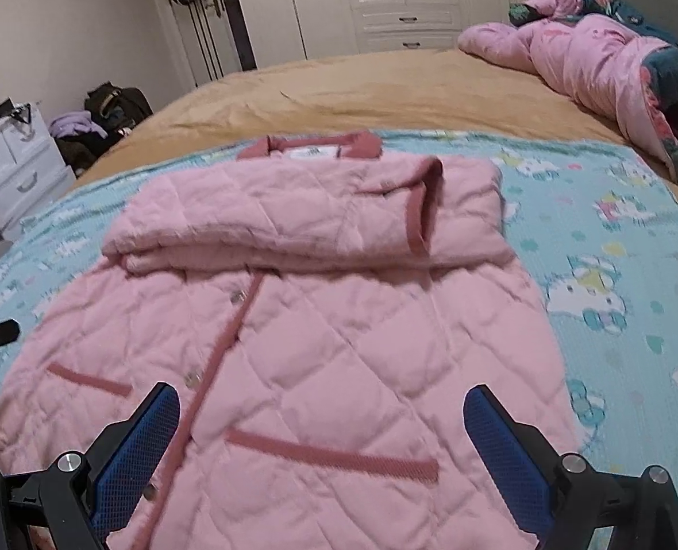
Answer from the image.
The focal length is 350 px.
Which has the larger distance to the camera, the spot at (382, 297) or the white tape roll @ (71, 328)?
no white tape roll in view
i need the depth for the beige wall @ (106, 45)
183.8cm
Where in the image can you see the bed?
(382, 85)
